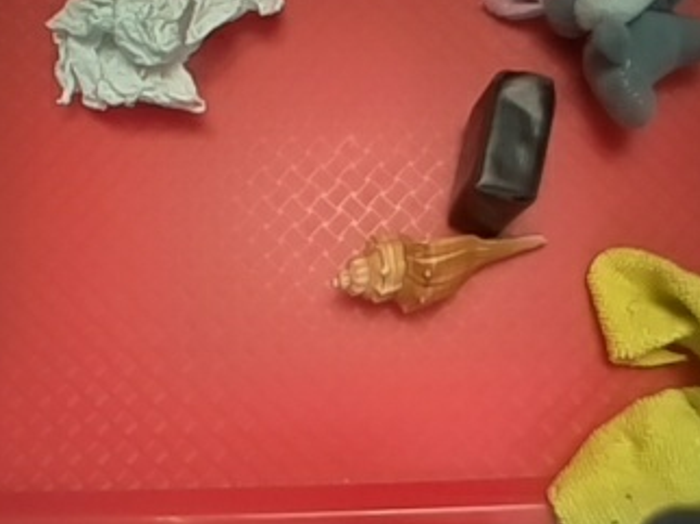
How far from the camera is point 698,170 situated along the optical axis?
0.29 metres

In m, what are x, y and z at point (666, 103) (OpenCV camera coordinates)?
(0.129, -0.065, 0.297)

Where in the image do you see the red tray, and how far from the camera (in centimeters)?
(75, 396), 27.4 centimeters

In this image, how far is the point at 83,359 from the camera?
0.28 metres

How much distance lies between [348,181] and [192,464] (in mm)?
126

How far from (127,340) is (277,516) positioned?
90mm

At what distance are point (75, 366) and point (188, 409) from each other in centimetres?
4.8

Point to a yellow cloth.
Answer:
(692, 401)

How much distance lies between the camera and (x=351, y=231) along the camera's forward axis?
0.29 meters

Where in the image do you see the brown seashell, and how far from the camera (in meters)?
(425,266), 0.265 meters

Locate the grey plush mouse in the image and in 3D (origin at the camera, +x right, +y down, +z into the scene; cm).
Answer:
(616, 14), at (9.9, -9.3, 27.5)

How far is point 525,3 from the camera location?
301mm

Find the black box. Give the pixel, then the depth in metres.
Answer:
(501, 151), 0.253 metres

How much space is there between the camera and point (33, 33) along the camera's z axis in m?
0.30

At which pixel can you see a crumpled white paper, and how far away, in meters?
(148, 38), 0.284 meters

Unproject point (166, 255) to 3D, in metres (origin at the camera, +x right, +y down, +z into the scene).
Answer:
(-0.072, -0.003, 0.285)

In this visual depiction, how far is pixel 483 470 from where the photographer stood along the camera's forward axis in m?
0.27

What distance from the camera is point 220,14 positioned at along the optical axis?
0.29m

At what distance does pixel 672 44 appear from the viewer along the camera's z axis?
0.27 meters

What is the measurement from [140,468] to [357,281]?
110 mm
